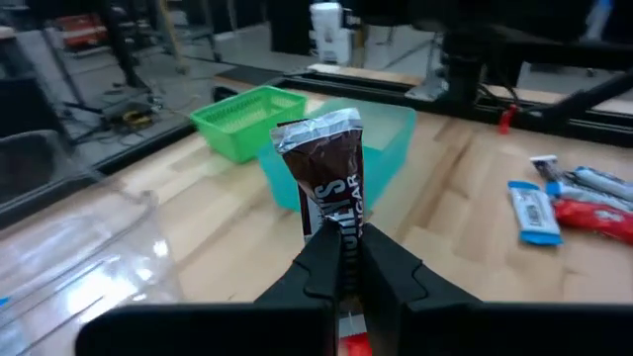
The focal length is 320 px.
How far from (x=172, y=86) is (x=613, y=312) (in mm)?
3954

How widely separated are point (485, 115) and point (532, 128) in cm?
6.8

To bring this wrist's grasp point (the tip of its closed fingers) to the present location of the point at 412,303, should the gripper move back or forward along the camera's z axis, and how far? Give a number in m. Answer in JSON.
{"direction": "back", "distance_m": 0.052}

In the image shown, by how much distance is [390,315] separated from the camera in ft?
0.216

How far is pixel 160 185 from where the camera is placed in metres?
0.423

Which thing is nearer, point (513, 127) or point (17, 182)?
point (17, 182)

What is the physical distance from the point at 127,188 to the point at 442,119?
0.485 metres

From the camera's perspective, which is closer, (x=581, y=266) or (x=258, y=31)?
(x=581, y=266)

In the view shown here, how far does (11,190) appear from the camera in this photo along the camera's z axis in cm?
37.7

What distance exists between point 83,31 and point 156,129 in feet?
8.066

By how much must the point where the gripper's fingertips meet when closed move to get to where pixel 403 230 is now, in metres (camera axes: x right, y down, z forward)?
(0.075, 0.032, 0.216)

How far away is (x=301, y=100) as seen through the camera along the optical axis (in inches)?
18.96

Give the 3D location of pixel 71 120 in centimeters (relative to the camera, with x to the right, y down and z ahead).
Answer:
(-225.8, -55.3, 289.0)

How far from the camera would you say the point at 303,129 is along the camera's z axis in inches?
3.90

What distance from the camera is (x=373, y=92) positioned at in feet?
1.970

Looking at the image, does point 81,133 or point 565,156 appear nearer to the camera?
point 565,156

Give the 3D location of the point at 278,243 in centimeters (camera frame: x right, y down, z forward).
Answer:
(-4.1, 6.3, 32.3)

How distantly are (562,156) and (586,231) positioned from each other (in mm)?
149

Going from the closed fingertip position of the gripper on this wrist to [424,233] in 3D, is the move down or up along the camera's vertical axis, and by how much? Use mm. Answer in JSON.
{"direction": "down", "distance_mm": 34}

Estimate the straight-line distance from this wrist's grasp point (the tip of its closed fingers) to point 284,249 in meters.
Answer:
0.217

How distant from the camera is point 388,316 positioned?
67mm

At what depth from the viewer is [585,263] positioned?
0.278 meters

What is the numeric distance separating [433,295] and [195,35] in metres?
4.746

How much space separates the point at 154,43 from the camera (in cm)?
403.9

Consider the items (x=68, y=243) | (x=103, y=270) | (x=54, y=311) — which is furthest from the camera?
(x=68, y=243)

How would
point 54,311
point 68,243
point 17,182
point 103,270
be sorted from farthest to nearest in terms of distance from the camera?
point 17,182 → point 68,243 → point 103,270 → point 54,311

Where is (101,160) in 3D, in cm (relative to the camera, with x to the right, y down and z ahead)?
(-31.1, -2.9, 45.3)
